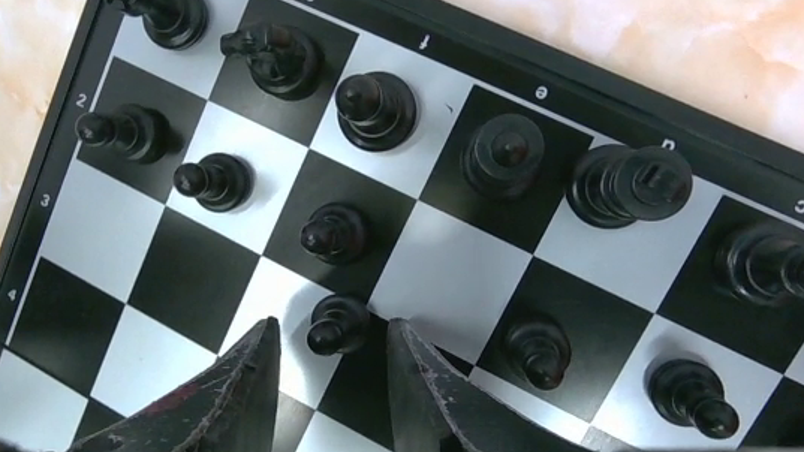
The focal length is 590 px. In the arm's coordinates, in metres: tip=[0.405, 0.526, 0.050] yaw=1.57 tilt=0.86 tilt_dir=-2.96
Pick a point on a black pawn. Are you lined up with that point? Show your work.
Black pawn: pixel (686, 392)
Where the gripper would land if lowered vertically: (334, 331)
Error right in the picture ≈ 0.082 m
Error up in the picture ≈ -0.010 m
Picture right, in the arm's axes = (cos(yaw), sin(yaw)) = (cos(1.57), sin(1.57)) = (0.001, 1.000)
Picture up, in the arm's axes = (-sin(yaw), cos(yaw)) = (-1.000, 0.001)
Move = error right × picture right + error up × picture up = 0.082 × (0.001, 1.000) + (-0.010) × (-1.000, 0.001) = (0.010, 0.082) m
Target = tip + move = (0.405, 0.526) + (0.010, 0.082) = (0.415, 0.608) m
Distance to move = √(0.010² + 0.082²) = 0.083 m
Lined up (within 0.02 m)? 0.083 ≥ 0.02, so no
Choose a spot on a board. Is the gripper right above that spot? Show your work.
Board: pixel (125, 285)
Where the gripper would land if lowered vertically: (334, 331)
Error right in the picture ≈ -0.064 m
Error up in the picture ≈ 0.009 m
Picture right, in the arm's axes = (cos(yaw), sin(yaw)) = (cos(1.57), sin(1.57)) = (0.001, 1.000)
Picture up, in the arm's axes = (-sin(yaw), cos(yaw)) = (-1.000, 0.001)
Move = error right × picture right + error up × picture up = -0.064 × (0.001, 1.000) + 0.009 × (-1.000, 0.001) = (-0.009, -0.064) m
Target = tip + move = (0.405, 0.526) + (-0.009, -0.064) = (0.396, 0.462) m
Distance to move = √((-0.009)² + (-0.064)²) = 0.065 m
Lined up (within 0.02 m)? 0.065 ≥ 0.02, so no
